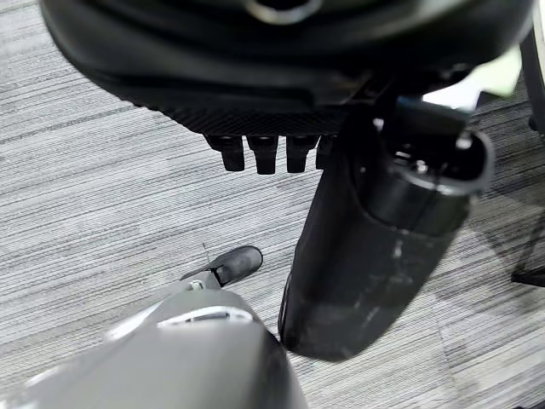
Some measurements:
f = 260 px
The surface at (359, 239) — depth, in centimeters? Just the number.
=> 6.1
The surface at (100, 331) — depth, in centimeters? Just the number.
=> 56.2
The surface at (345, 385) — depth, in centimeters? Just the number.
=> 63.2
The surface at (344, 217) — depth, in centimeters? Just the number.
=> 6.2
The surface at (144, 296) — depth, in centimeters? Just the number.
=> 57.8
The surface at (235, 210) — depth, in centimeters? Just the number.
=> 61.3
